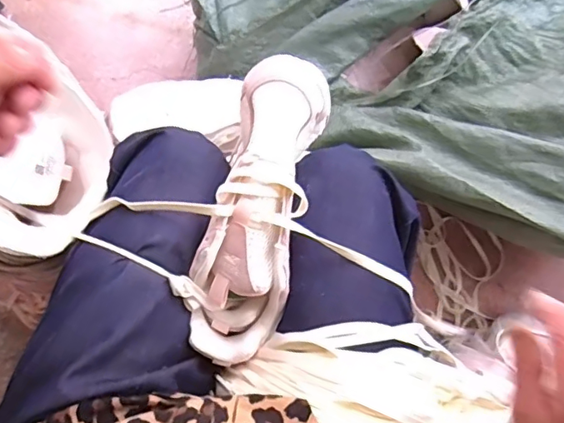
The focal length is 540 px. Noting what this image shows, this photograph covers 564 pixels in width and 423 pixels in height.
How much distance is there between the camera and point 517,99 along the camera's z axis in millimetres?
725

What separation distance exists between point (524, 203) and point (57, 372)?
1.841ft

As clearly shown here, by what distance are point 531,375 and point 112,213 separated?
331mm

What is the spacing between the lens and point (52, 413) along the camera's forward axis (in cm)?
38.0

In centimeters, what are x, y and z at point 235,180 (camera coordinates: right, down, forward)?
(-3.7, -2.5, 42.2)

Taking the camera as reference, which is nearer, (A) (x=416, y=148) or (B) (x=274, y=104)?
(B) (x=274, y=104)

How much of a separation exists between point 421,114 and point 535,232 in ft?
0.668

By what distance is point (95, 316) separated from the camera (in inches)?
15.91

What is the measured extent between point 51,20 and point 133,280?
74.1cm

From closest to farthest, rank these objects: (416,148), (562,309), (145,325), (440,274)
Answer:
(562,309)
(145,325)
(416,148)
(440,274)

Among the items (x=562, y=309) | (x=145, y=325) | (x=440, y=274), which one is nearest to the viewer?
(x=562, y=309)

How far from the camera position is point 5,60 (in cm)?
30.2

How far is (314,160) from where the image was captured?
1.620 feet

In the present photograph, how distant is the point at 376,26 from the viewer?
75.5cm

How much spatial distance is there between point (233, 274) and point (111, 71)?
2.138 ft

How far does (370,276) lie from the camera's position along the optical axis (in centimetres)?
43.7

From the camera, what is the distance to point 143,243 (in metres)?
0.426

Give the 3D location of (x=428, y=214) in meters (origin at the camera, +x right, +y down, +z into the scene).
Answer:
(0.240, 0.005, 0.894)

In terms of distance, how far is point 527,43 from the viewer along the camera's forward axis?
0.771m

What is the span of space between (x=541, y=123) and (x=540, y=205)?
11.8cm

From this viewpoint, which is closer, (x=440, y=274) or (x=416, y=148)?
(x=416, y=148)

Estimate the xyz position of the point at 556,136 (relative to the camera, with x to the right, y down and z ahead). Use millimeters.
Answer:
(361, -98, 724)

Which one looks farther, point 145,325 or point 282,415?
point 145,325
